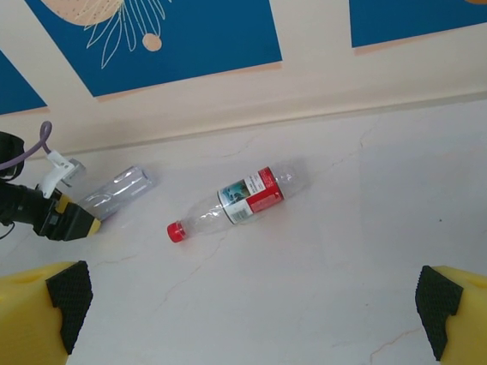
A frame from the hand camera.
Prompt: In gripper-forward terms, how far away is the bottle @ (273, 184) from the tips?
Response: Estimated 36.8 cm.

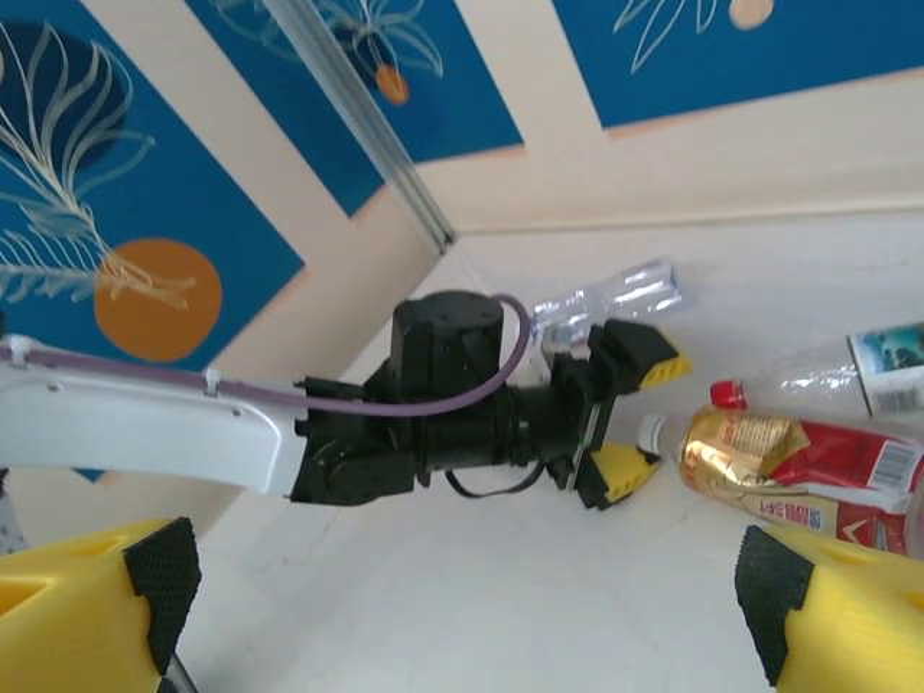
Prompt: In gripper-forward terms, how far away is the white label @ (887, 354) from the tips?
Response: Estimated 26.5 cm.

